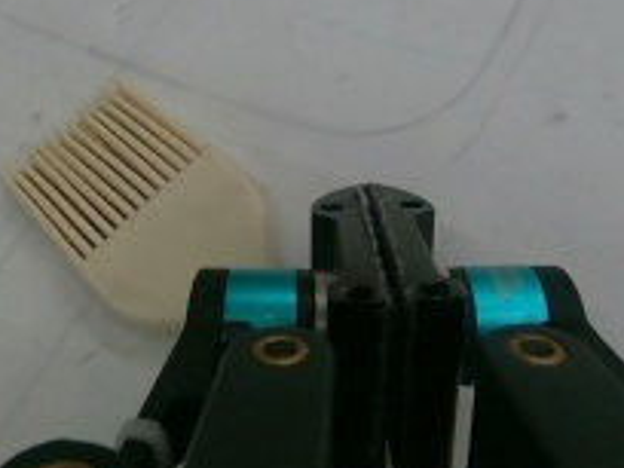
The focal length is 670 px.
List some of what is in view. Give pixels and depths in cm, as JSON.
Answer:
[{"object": "cream brush", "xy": [139, 212], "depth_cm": 12.2}]

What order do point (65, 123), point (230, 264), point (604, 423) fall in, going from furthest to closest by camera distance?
point (65, 123), point (230, 264), point (604, 423)

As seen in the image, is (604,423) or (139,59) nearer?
(604,423)

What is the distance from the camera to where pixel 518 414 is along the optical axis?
5.9 centimetres

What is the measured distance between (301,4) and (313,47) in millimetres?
12

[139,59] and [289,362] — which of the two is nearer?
[289,362]

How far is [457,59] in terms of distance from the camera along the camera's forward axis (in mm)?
130

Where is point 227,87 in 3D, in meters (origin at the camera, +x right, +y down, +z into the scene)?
(-0.017, -0.029, 0.132)

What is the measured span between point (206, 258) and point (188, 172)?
1.8 centimetres

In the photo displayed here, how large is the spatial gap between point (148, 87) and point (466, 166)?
65mm

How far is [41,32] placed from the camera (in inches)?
5.62

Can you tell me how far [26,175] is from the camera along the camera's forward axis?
12.8 cm

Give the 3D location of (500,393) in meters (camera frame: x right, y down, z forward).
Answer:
(0.018, 0.015, 0.063)

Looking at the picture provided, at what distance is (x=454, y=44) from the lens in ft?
0.431

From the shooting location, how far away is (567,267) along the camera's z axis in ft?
0.366

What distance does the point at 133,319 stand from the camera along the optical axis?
0.376ft

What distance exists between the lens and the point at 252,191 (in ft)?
0.400
